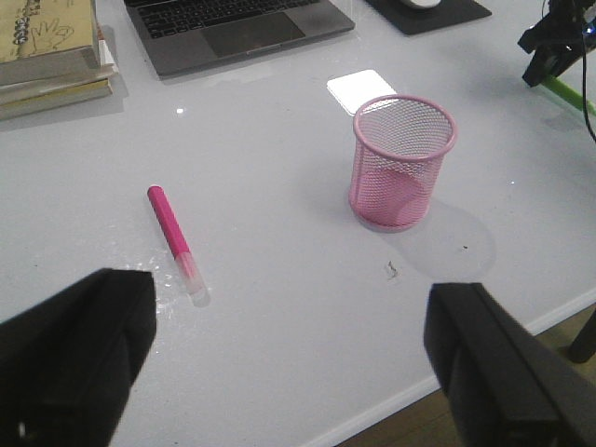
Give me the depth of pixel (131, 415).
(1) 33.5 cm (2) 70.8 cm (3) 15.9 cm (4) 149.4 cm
(1) 33.5 cm
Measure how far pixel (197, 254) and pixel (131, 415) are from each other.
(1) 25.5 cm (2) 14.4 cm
(2) 14.4 cm
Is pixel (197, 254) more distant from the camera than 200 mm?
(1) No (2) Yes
(2) Yes
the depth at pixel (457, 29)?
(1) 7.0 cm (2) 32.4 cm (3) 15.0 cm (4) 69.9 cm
(4) 69.9 cm
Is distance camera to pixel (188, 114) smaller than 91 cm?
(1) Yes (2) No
(1) Yes
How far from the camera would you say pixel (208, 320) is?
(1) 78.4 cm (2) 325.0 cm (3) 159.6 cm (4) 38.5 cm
(4) 38.5 cm
